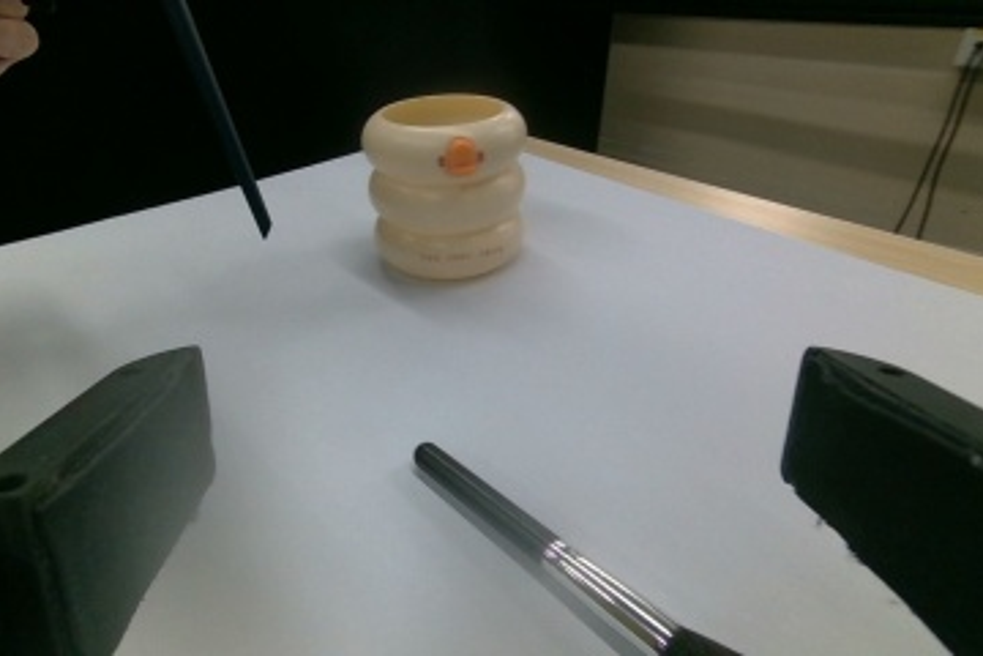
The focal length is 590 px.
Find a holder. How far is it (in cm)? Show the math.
Position in the image: (446, 187)
Edge pixels: (369, 187), (522, 187)
Apparent size = 522 - 369 = 153 px
True size ~ 9.6 cm
Distance = focal length * true size / apparent size = 590 * 9.6 / 153 = 37.0 cm
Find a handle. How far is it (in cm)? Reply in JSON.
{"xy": [547, 556], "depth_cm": 20.2}
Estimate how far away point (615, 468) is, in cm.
24.4
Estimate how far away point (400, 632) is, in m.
0.193
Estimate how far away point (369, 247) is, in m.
0.436
